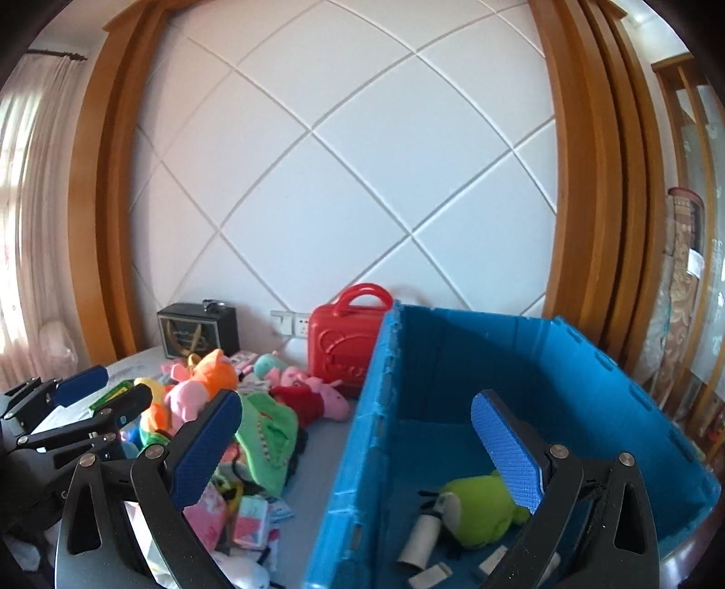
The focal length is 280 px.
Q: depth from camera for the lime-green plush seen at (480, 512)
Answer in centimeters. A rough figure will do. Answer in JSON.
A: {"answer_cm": 30}
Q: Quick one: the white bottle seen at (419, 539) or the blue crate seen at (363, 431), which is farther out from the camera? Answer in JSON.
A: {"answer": "white bottle"}
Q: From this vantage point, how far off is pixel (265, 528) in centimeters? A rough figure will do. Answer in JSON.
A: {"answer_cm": 30}
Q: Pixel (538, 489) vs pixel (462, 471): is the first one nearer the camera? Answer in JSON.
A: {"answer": true}
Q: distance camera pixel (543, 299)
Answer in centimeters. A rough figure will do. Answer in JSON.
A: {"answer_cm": 74}
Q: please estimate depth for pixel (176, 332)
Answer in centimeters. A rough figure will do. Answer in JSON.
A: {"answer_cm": 78}
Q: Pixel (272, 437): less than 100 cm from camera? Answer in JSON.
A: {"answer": true}
